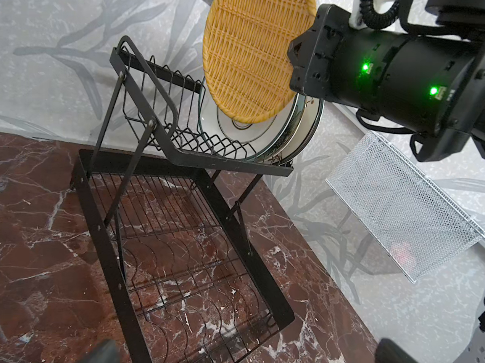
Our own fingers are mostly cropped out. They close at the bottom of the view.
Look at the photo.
Relative to the jaws, the side-to-side position of the rack at <231, 163> is 2 centimetres left.
The rack at <231, 163> lies ahead of the gripper tips, along the gripper axis, by 27 centimetres.
